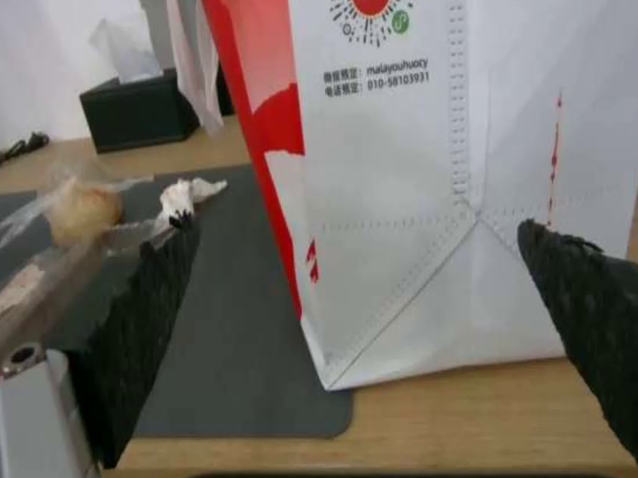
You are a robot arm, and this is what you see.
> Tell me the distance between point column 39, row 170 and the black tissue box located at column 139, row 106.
23.7 cm
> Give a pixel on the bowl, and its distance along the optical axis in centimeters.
This image doesn't seem to have a bowl in it.
